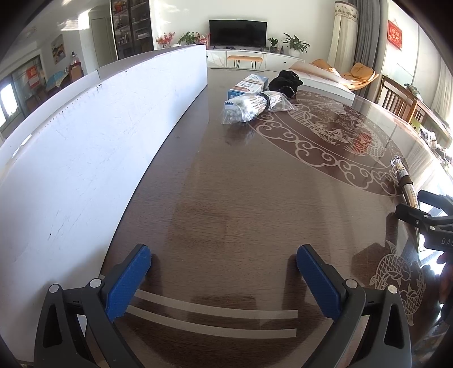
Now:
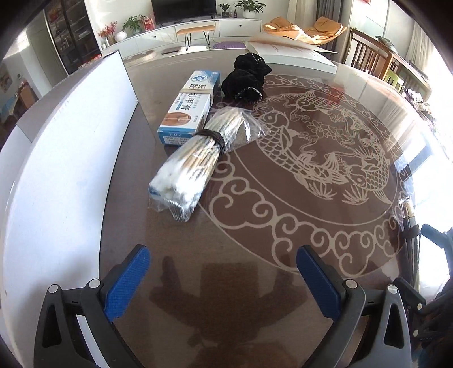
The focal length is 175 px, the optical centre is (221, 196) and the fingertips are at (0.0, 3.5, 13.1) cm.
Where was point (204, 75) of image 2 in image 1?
[258, 77]
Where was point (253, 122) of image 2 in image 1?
[288, 102]
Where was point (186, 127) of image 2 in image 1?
[247, 92]
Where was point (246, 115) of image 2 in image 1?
[284, 98]
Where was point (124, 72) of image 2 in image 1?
[204, 57]
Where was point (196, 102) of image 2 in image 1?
[253, 86]
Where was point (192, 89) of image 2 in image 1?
[250, 81]
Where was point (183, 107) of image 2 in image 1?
[244, 86]
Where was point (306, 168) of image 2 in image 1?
[319, 129]
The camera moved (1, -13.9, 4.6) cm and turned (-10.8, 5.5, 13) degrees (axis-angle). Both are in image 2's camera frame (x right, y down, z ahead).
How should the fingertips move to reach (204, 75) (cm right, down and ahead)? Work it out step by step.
In image 1: (258, 77)
Lens distortion: too large to triangulate
Depth by eye ≈ 20.4 cm
Right of the camera ≈ -2.5 cm
Down from the camera ≈ -17.1 cm
From the fingertips = (right, down, depth) - fingertips = (-2.5, -17.1, 20.4) - (0.0, 3.5, 13.1) = (-2.5, -20.6, 7.3) cm
Is that point where the fingertips would close? no
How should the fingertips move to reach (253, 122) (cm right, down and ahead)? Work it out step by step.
In image 1: (288, 102)
Lens distortion: too large to triangulate
Depth by eye ≈ 17.3 cm
Right of the camera ≈ 3.4 cm
Down from the camera ≈ -7.8 cm
From the fingertips = (right, down, depth) - fingertips = (3.4, -7.8, 17.3) - (0.0, 3.5, 13.1) = (3.4, -11.3, 4.2) cm
Is that point where the fingertips would close? no
